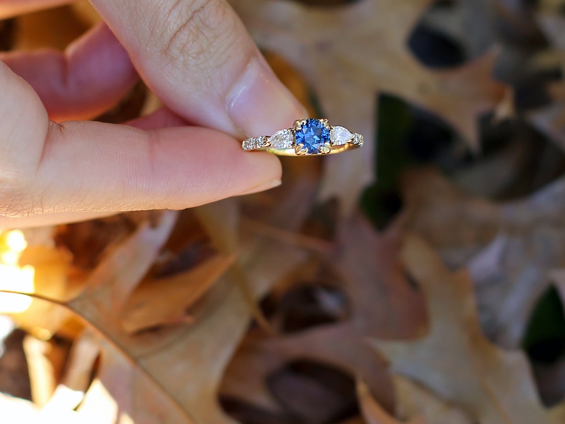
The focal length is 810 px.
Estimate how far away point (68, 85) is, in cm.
14.9
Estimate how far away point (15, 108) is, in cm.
11.2
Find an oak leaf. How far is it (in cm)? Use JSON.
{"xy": [352, 39], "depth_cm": 18.2}
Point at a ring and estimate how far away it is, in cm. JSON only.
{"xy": [306, 139], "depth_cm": 13.8}
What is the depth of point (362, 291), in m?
0.171
